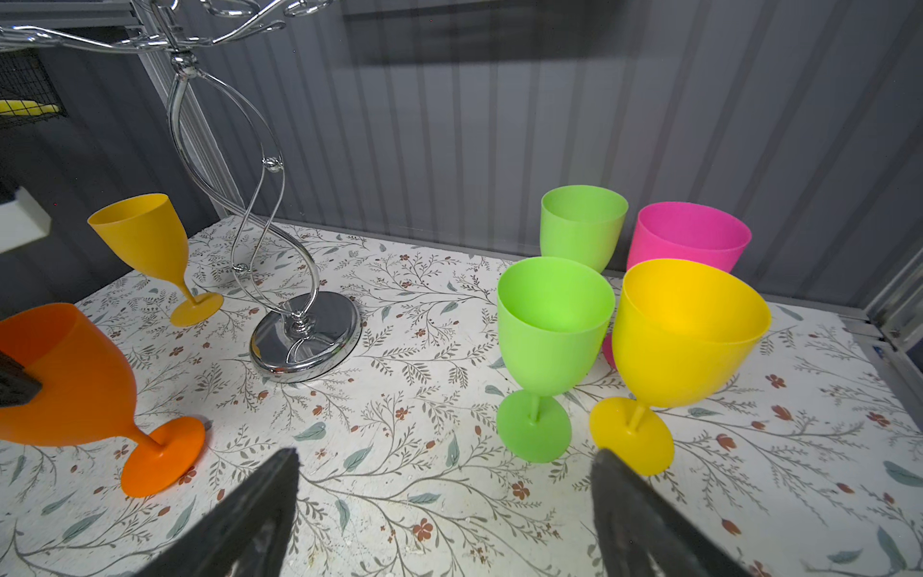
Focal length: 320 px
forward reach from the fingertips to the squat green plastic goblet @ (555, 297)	181 mm
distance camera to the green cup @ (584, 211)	373 mm
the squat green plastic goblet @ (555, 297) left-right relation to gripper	Right
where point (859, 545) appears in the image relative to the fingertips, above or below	Below
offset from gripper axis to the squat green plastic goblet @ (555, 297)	Right: 99 mm, then down: 50 mm
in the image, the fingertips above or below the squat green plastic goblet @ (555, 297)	Below
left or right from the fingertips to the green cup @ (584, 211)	Right
